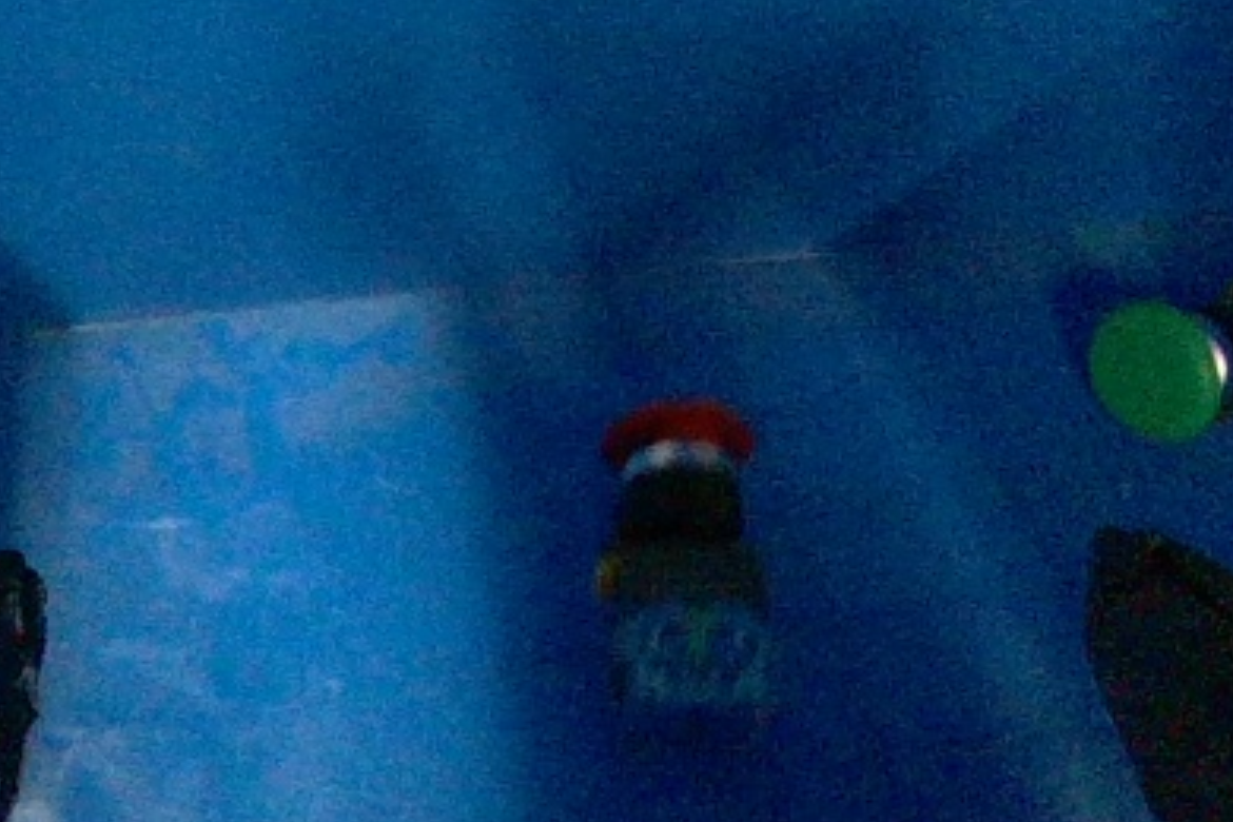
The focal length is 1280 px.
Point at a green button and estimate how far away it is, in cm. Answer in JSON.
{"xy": [1155, 358], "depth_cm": 33.3}
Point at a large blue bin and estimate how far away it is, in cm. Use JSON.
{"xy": [172, 159], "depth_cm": 31.9}
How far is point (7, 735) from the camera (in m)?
0.09
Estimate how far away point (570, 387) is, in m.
0.36
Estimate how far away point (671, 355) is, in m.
0.36
